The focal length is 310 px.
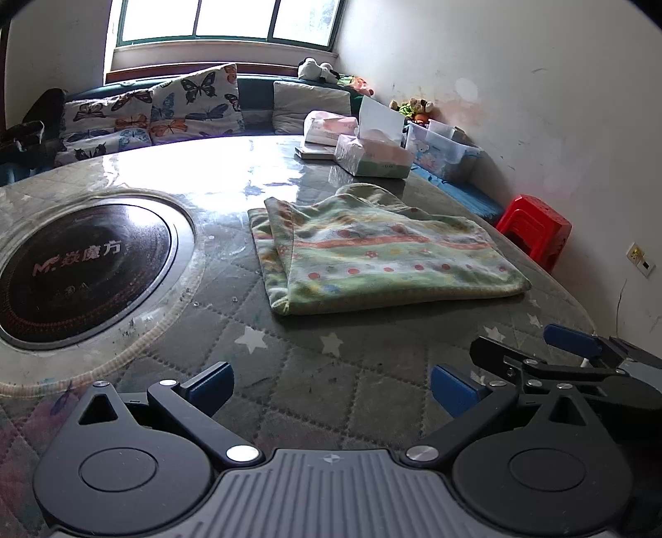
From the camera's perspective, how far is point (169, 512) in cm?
3.8

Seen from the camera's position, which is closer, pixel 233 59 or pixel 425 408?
pixel 425 408

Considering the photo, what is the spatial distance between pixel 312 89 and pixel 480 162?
1.232 metres

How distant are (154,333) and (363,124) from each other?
47.4 cm

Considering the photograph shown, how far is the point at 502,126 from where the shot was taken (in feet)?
4.733

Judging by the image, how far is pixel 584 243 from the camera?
3.991 feet

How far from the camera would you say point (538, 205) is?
3.961 ft

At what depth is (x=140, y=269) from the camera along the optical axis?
0.246m

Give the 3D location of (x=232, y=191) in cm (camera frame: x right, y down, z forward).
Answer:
(-13.4, -13.2, 37.9)

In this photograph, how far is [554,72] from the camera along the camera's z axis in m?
1.020

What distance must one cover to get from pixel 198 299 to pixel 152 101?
1794 mm

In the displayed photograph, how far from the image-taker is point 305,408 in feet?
0.607

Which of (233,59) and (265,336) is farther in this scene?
(233,59)

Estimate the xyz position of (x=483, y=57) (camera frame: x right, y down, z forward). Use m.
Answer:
(0.947, -1.469, 1.338)

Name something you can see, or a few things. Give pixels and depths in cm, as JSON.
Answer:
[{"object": "quilted table cover", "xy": [290, 373], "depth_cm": 20.3}, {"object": "green patterned garment", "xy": [372, 253], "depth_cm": 29.8}, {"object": "round black induction hob", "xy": [79, 269], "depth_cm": 22.6}]

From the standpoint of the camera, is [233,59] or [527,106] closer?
[527,106]

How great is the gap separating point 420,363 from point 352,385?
0.063 meters

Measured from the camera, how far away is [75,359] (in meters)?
0.160
